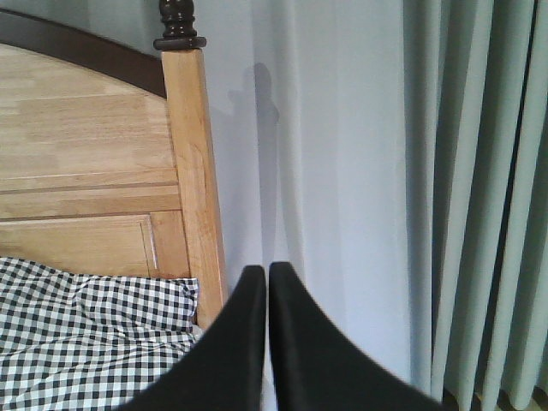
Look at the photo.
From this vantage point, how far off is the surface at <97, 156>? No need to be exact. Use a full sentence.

The camera's distance to the surface at <97, 156> comes out to 0.80 metres.

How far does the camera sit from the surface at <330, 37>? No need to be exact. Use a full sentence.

From the lens, the surface at <330, 37> is about 0.82 metres away.

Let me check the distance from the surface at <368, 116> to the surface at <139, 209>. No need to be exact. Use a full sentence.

The surface at <368, 116> and the surface at <139, 209> sit about 0.49 metres from each other.

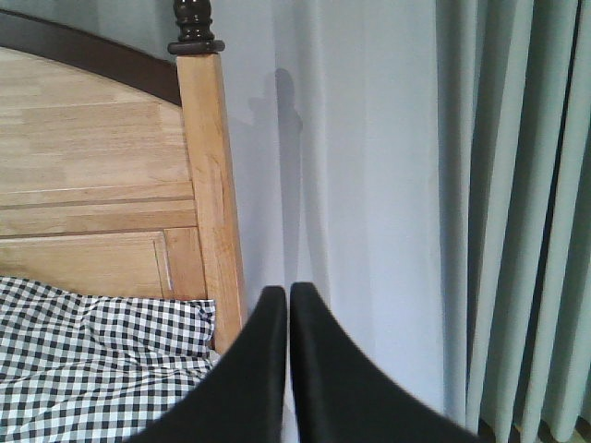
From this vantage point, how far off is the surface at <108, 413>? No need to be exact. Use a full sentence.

The camera's distance to the surface at <108, 413> comes out to 0.66 metres.

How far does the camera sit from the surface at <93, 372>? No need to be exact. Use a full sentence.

From the lens, the surface at <93, 372> is about 0.74 metres away.

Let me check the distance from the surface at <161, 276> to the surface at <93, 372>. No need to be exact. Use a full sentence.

The surface at <161, 276> and the surface at <93, 372> sit about 0.20 metres from each other.

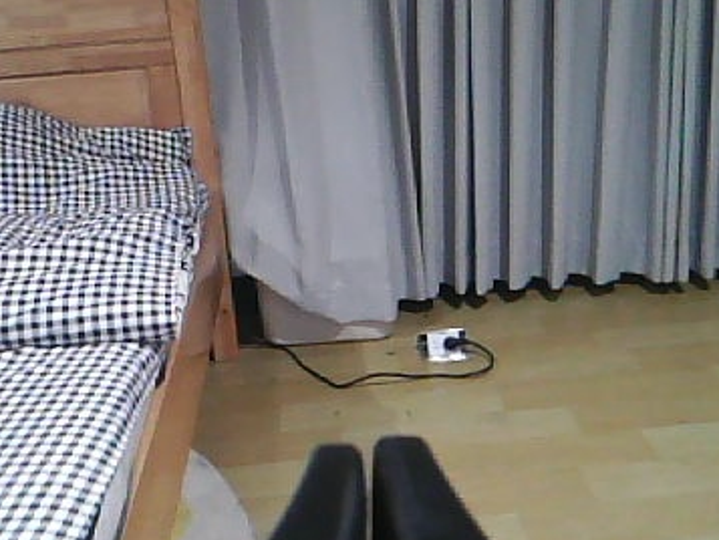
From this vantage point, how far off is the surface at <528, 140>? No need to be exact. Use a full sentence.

The camera's distance to the surface at <528, 140> comes out to 2.62 metres.

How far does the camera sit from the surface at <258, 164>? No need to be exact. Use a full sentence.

From the lens, the surface at <258, 164> is about 2.45 metres away.

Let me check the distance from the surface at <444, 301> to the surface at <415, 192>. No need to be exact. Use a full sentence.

The surface at <444, 301> and the surface at <415, 192> sit about 0.34 metres from each other.

